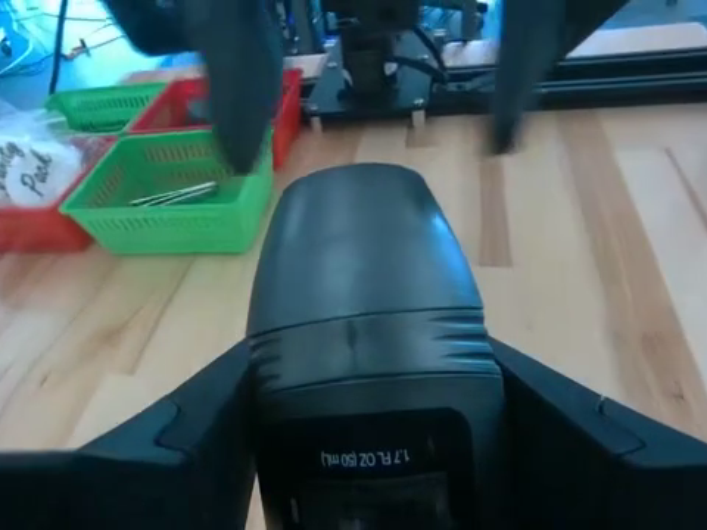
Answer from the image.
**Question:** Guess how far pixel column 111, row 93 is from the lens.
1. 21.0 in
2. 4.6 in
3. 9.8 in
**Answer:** 1.

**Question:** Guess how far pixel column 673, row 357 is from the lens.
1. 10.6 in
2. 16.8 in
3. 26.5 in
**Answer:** 1.

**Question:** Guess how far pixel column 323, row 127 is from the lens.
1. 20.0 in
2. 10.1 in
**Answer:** 1.

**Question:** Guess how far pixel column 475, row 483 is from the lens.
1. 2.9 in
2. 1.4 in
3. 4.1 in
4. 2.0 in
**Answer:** 1.

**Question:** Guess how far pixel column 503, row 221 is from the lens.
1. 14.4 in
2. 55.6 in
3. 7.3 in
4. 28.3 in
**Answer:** 1.

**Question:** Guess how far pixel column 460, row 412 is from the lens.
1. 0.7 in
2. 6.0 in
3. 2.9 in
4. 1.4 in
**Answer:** 3.

